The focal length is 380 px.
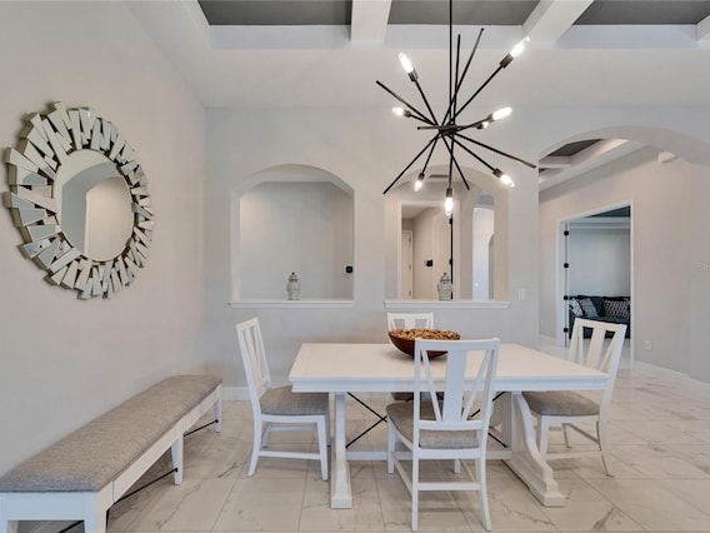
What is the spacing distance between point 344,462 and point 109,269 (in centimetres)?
171

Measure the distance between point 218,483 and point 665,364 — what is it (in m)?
5.13

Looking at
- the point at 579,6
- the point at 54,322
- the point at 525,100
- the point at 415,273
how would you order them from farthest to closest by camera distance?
the point at 415,273 → the point at 525,100 → the point at 579,6 → the point at 54,322

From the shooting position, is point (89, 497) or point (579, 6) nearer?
point (89, 497)

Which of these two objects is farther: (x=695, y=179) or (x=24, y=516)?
(x=695, y=179)

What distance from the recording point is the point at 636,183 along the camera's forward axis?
5.02 metres

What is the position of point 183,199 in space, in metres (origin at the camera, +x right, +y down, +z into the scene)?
(-1.46, -0.57, 3.13)

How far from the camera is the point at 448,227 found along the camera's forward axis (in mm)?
6157

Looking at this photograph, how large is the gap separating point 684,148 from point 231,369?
16.7 ft

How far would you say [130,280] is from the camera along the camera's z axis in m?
2.28

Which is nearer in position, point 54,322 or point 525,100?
point 54,322

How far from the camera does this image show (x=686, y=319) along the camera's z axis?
14.2 feet

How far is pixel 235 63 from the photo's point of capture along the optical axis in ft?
9.57

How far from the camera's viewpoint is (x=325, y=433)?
2.27 meters

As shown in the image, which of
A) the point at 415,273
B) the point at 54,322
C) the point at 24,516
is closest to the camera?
the point at 24,516

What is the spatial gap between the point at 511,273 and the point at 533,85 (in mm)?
1698

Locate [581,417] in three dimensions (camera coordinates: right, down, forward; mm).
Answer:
(1346, 895, 2283)

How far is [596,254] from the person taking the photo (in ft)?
26.9

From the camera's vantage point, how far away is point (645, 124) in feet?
12.3

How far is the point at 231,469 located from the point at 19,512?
1.16m

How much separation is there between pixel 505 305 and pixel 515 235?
0.70m

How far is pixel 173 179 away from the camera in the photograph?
2.94m

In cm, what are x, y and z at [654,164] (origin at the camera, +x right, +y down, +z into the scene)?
(366, -125, 473)
